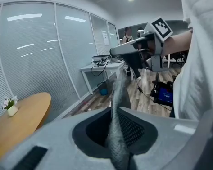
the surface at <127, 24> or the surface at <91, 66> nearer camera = surface at <91, 66>
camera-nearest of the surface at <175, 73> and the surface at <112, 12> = surface at <175, 73>
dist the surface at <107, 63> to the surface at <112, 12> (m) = 3.74
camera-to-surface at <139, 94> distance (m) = 1.42
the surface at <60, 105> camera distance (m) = 1.28
